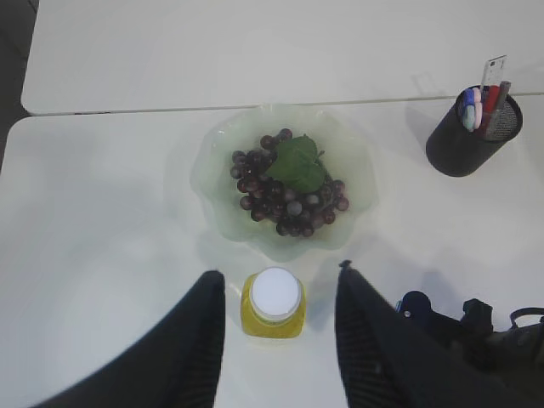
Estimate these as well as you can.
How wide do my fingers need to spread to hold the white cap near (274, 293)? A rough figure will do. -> about 4 cm
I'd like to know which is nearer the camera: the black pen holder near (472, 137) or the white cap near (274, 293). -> the white cap
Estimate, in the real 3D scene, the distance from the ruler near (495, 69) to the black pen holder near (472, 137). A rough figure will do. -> about 9 cm
